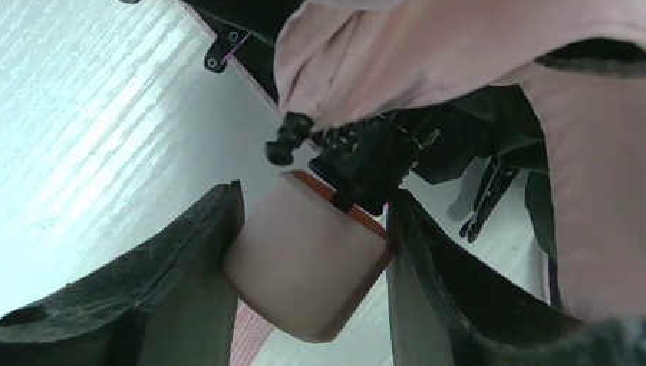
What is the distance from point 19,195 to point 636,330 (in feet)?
0.553

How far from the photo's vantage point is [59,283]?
17.7 cm

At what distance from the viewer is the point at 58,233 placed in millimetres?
174

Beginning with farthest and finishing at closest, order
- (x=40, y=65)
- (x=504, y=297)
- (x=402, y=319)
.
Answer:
(x=40, y=65) → (x=402, y=319) → (x=504, y=297)

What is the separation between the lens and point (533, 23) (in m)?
0.094

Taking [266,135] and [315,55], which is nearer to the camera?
[315,55]

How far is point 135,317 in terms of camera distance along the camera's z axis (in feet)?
0.243

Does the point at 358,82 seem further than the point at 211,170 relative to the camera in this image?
No

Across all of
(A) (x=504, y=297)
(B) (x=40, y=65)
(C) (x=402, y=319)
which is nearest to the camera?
(A) (x=504, y=297)

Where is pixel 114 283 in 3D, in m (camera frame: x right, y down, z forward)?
(-0.029, 0.014, 0.089)

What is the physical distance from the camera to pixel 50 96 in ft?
0.541

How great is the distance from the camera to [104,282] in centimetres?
9.0

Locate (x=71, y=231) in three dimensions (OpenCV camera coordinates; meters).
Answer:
(-0.069, 0.013, 0.174)

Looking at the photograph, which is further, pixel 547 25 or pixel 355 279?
pixel 355 279

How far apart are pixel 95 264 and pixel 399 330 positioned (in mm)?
101

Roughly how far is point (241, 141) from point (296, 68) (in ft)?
0.187

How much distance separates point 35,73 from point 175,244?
0.285 ft

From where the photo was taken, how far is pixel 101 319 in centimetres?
7.3

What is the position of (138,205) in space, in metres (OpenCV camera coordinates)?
(-0.051, 0.006, 0.175)

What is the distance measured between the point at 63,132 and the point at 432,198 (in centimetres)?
10.5

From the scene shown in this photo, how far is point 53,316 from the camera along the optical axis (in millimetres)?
75

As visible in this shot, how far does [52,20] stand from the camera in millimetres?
160

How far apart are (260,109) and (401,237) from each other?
73 mm
